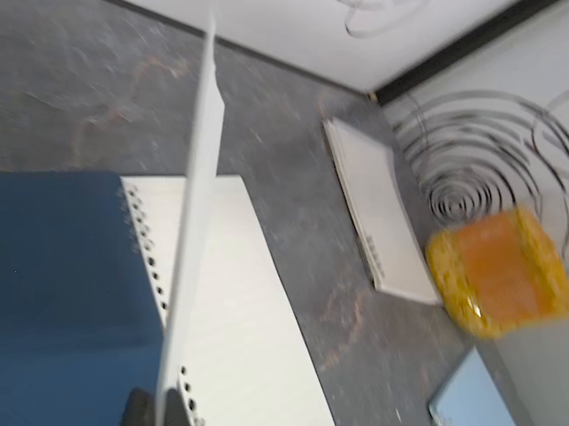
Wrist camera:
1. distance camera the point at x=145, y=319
That's 280 millimetres.
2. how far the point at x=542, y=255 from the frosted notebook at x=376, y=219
Around 176 millimetres.
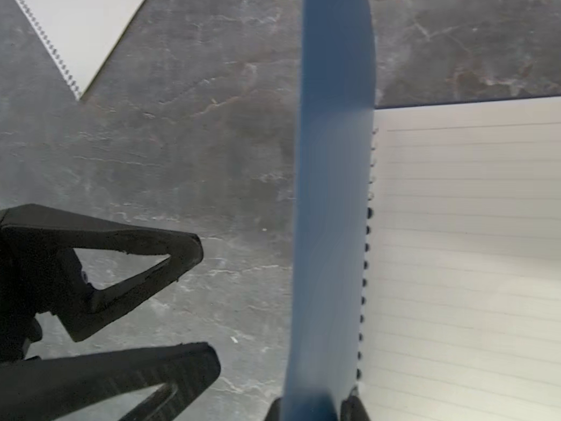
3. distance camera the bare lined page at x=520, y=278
That's 168 millimetres.
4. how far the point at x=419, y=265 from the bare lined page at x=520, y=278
Around 49 millimetres.
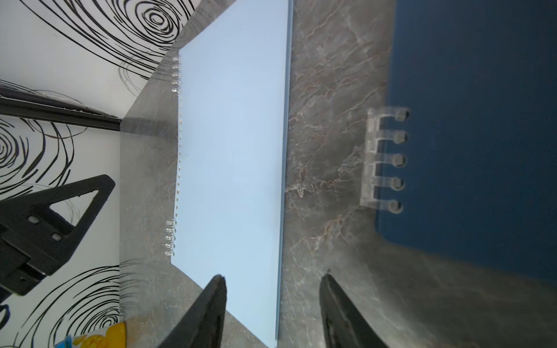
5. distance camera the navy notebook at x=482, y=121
That's 72 millimetres.
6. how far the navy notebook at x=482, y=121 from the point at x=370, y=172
Around 43 millimetres.
